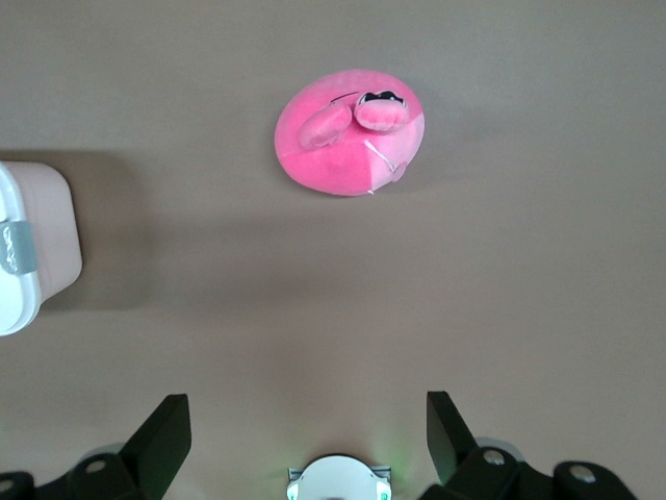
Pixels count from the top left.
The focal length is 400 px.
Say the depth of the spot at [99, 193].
Approximately 61.1 cm
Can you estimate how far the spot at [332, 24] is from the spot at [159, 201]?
Approximately 35.7 cm
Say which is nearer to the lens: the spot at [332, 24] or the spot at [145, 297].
The spot at [332, 24]
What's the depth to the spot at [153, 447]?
Approximately 11.8 cm
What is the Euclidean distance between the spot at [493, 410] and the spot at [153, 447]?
Approximately 68.6 cm
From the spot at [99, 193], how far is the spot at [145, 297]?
Approximately 17.7 cm
